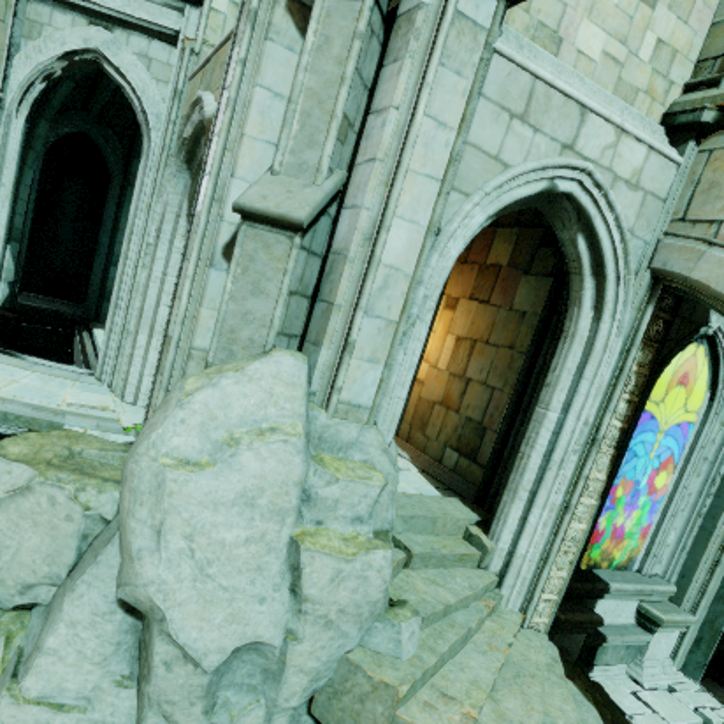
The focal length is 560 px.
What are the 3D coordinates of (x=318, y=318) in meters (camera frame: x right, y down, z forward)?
(-0.49, -0.44, 6.15)

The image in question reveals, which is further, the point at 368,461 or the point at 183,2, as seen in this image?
the point at 183,2

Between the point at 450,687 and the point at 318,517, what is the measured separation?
8.19 ft

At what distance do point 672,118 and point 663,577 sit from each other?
25.6 ft

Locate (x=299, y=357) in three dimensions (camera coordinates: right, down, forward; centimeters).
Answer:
(-66, -3, 576)

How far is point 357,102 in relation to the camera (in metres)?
6.25

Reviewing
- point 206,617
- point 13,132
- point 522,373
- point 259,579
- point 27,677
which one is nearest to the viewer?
point 206,617

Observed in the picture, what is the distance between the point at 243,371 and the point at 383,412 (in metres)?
1.75

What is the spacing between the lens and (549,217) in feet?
24.9

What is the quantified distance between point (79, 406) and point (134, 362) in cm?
134

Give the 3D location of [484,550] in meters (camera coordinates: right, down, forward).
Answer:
(1.78, 2.83, 8.32)

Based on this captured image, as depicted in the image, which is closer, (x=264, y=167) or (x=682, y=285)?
(x=264, y=167)

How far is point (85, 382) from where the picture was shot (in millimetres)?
10374

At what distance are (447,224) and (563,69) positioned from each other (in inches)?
94.8

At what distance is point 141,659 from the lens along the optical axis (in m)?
5.43

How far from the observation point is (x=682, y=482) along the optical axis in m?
10.3

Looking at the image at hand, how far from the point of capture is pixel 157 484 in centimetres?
477

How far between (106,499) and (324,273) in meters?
3.67

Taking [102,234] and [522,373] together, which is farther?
[102,234]

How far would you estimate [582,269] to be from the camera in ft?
25.6

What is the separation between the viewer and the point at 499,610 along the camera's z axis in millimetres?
8169

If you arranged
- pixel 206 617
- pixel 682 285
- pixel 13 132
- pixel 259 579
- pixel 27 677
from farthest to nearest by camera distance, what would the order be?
pixel 13 132 > pixel 682 285 > pixel 27 677 > pixel 259 579 > pixel 206 617

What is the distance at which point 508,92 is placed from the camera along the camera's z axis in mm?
6386
